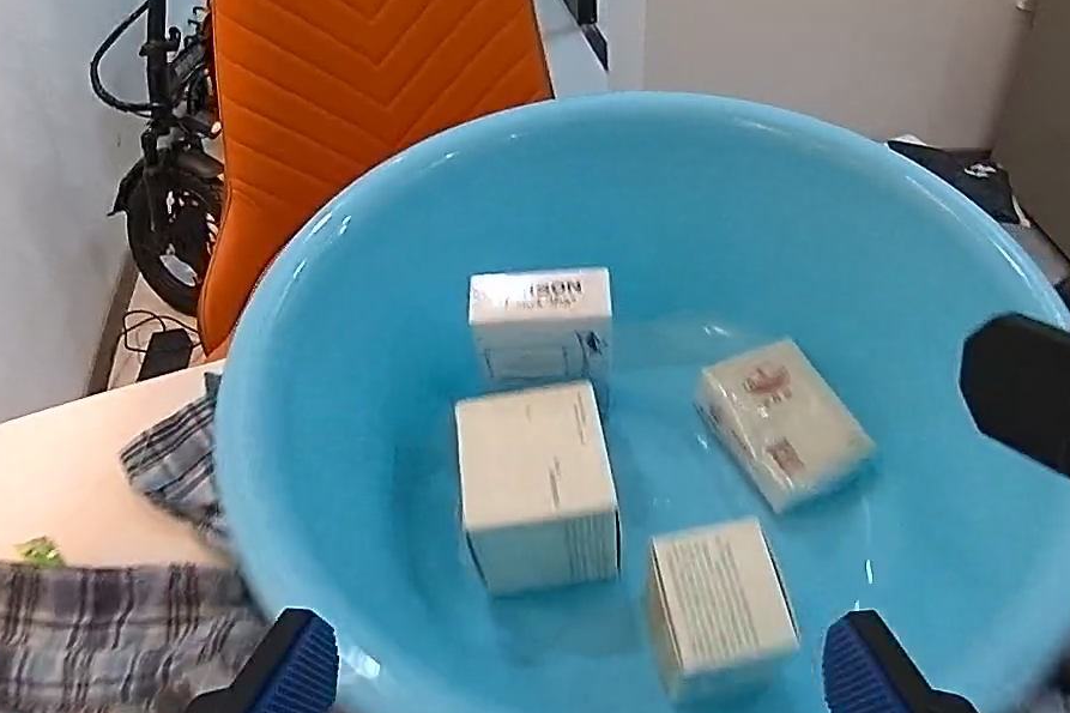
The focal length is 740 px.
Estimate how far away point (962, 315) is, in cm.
27.2
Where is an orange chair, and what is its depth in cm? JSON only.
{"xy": [373, 7], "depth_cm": 73.2}
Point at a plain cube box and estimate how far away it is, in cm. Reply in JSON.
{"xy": [537, 487], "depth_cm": 26.4}
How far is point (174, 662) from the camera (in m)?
0.254
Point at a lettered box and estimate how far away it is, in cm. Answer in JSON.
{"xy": [540, 325], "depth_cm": 28.6}
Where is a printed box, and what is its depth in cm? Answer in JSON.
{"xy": [720, 612], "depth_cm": 23.9}
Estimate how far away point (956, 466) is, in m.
0.273
